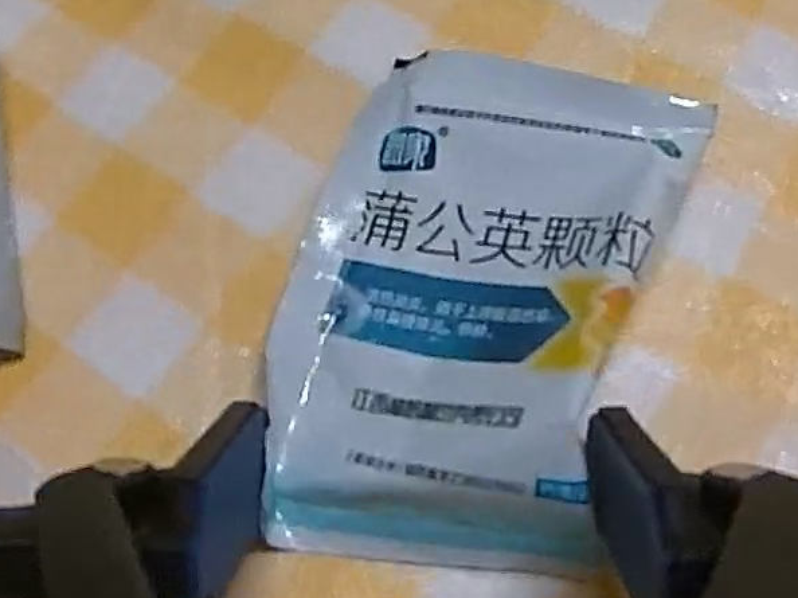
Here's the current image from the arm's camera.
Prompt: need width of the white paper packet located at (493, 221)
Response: Somewhere near 5.6 cm.

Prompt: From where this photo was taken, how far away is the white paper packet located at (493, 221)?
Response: Around 17.3 cm.

